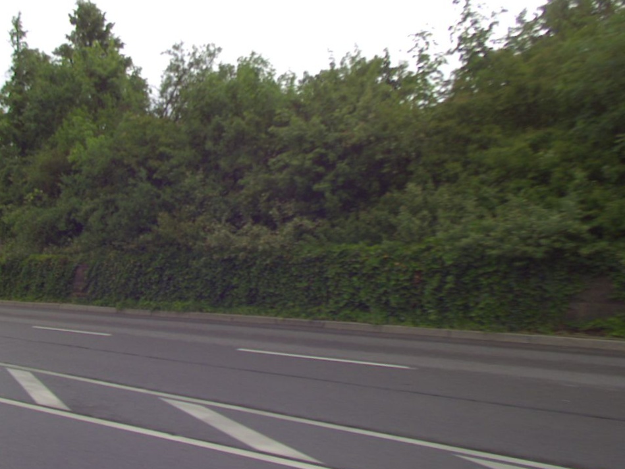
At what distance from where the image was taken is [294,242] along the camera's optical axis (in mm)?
15300

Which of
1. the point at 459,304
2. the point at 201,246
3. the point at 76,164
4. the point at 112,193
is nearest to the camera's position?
the point at 459,304

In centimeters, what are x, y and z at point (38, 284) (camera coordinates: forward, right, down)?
(2004, -880, 156)

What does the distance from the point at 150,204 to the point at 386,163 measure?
286 inches

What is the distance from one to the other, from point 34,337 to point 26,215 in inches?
419

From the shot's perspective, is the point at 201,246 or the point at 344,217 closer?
the point at 344,217

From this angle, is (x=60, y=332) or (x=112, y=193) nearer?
(x=60, y=332)

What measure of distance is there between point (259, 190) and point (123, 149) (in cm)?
634

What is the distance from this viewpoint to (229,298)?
15.7m

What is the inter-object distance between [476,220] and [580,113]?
3072mm

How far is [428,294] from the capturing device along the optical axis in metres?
13.0

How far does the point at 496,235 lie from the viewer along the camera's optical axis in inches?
483

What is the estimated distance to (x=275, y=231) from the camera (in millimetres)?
16594

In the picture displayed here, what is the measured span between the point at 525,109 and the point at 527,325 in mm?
4373

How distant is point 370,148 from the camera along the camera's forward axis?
54.2 ft

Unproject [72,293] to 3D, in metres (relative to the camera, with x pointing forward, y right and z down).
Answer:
(19.27, -7.36, 1.76)

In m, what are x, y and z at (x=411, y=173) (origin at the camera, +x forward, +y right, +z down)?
(15.81, 2.18, -1.35)

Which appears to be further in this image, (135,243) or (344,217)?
(135,243)

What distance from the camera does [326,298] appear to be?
1423cm

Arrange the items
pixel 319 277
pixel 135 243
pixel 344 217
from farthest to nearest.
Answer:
pixel 135 243
pixel 344 217
pixel 319 277

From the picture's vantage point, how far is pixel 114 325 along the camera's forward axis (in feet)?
47.5

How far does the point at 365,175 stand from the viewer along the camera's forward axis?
1545 centimetres

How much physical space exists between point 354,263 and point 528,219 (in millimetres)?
3406
